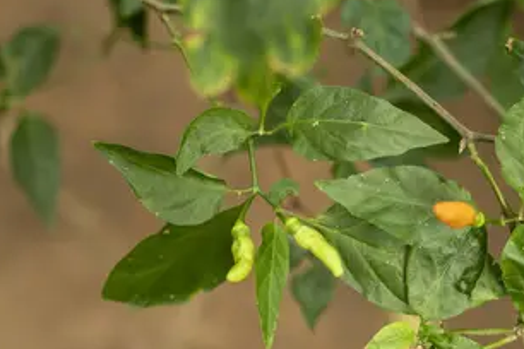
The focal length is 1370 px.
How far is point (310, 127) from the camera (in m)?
0.491
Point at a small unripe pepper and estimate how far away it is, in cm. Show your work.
Pixel: (242, 252)
Opposite edges: (240, 281), (242, 221)
Apparent size = √((242 − 240)² + (281 − 221)²) = 60 px
True size ≈ 2.2 cm
Depth = focal length × true size ÷ apparent size = 1370 × 2.2 ÷ 60 = 50.2 cm
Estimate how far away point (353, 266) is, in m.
0.507
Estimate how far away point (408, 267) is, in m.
0.498
